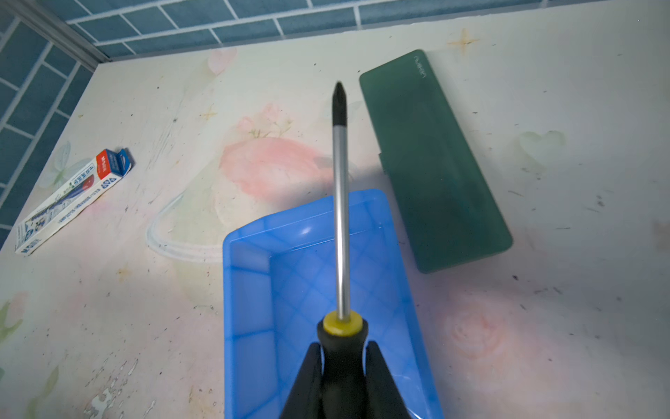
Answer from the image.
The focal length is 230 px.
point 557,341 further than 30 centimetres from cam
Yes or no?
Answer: No
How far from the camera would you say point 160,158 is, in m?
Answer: About 0.349 metres
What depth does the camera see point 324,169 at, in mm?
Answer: About 262 millimetres
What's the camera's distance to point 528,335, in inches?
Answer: About 6.7 inches
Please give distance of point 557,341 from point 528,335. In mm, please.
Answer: About 17 millimetres
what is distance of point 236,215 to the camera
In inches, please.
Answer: About 10.9 inches
